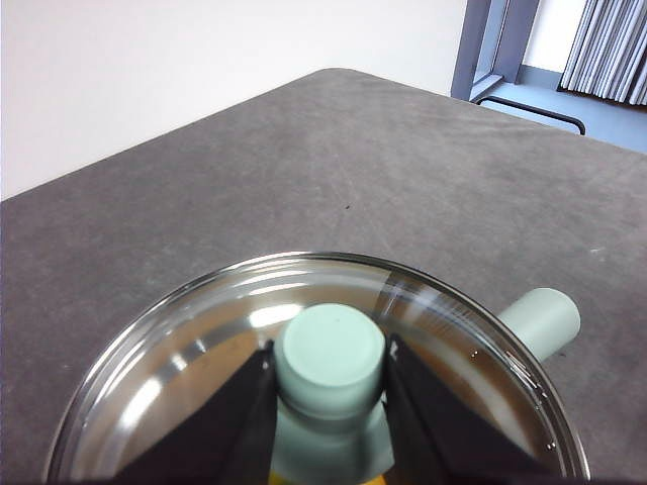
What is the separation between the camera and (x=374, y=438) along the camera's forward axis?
119 mm

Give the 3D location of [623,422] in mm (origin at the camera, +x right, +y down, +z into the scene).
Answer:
(204, 126, 321)

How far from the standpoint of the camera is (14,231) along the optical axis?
17.67 inches

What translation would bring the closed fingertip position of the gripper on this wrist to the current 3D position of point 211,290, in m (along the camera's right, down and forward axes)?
(-0.048, -0.011, 0.057)

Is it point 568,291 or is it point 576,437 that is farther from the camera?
point 568,291

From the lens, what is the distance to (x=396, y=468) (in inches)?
3.80

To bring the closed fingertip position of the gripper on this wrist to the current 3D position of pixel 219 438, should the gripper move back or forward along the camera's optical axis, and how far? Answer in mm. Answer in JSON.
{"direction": "back", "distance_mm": 46}

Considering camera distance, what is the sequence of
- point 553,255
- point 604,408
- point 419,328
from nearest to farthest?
1. point 419,328
2. point 604,408
3. point 553,255

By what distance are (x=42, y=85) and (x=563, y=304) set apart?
1.704ft

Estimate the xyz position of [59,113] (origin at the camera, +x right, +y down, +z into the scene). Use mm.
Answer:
(-296, -141, 502)

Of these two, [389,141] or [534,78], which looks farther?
[534,78]

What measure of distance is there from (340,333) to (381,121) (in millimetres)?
610

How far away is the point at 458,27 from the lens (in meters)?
1.321

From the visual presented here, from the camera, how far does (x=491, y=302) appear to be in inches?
15.94

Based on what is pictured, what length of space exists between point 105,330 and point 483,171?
460 millimetres

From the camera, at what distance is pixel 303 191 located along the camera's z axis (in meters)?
0.532

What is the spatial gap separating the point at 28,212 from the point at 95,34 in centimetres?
20.4

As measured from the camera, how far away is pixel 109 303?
1.256ft

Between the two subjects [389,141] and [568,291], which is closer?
[568,291]

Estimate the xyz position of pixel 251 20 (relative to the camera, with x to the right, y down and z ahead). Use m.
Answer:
(-0.117, -0.326, 0.675)

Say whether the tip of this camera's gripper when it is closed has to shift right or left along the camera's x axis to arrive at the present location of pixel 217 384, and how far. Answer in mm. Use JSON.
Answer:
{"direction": "left", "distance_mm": 44}

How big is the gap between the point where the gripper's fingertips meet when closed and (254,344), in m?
0.066

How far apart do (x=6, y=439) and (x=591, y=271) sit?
0.492 m

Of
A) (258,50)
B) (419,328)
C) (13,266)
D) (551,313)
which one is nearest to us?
(419,328)

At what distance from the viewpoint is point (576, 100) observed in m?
3.009

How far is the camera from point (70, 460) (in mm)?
136

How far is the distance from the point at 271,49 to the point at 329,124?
0.176m
